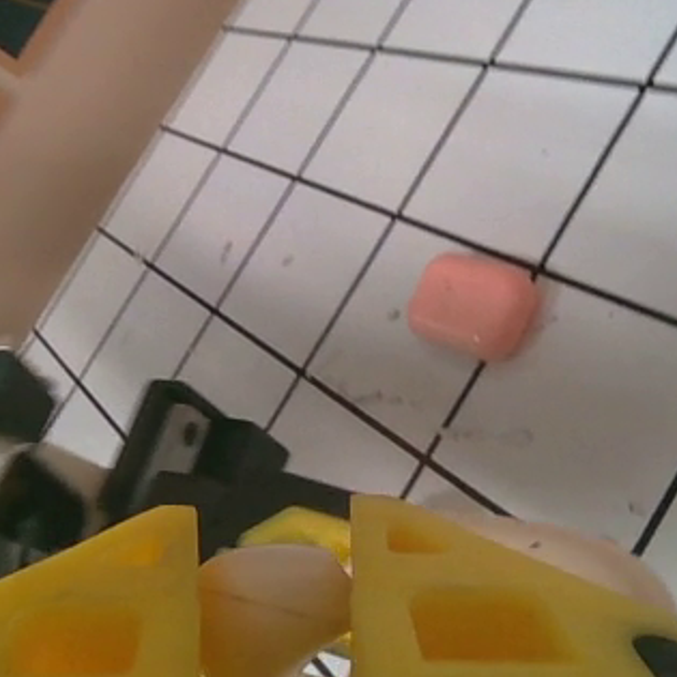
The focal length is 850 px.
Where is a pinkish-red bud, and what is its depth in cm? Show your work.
Pixel: (473, 306)
Edges: (416, 286), (538, 327)
Size in pixels = √((538 − 416)² + (327 − 286)²) = 129 px
Real size ≈ 5.9 cm
Distance = focal length × real size ÷ size in pixels = 850 × 5.9 ÷ 129 = 38.9 cm
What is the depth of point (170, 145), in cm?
69.3
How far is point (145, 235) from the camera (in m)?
0.653
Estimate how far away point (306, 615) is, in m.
0.088
